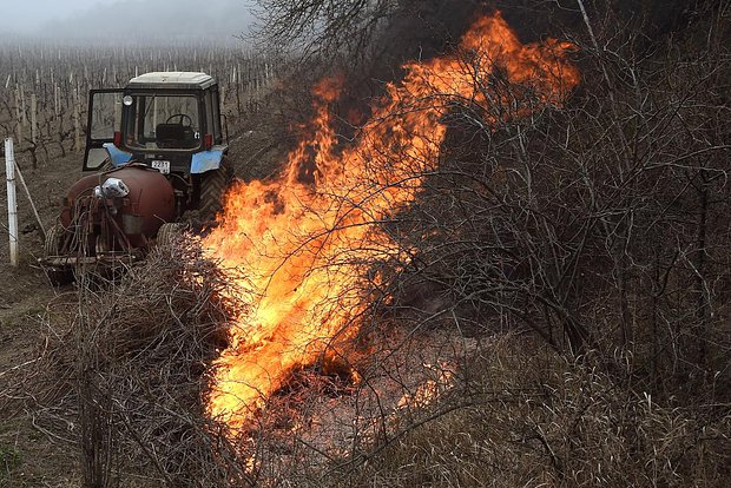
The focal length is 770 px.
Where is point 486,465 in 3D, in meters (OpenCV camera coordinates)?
(0.69, 1.26, 4.37)

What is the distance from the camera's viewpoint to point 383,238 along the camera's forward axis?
625cm

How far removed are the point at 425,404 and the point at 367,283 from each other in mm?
1080

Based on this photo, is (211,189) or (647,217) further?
(211,189)

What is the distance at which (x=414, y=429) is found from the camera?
504 cm

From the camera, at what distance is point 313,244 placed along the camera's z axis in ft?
24.3

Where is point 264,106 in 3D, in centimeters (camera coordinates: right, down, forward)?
(-277, -378, 2111)

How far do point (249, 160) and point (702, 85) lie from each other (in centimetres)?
1141

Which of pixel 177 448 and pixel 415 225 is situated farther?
pixel 415 225

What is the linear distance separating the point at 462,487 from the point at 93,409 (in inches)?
84.2

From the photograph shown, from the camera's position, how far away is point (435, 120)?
27.1ft

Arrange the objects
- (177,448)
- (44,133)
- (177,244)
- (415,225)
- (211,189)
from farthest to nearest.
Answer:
(44,133) > (211,189) > (177,244) > (415,225) > (177,448)

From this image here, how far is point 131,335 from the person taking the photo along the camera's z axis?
6.23 metres

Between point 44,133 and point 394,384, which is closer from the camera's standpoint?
point 394,384

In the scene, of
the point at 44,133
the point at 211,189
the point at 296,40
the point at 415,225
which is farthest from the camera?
the point at 44,133

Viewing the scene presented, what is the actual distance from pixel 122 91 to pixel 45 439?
5.90 metres

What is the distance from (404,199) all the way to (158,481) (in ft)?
9.05

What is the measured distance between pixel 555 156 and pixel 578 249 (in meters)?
2.76

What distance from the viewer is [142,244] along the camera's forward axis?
8812 millimetres

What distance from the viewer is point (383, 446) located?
440cm

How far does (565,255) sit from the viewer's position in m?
5.26

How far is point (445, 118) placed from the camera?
6637mm

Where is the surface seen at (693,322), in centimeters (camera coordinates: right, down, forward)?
(218, 52, 509)
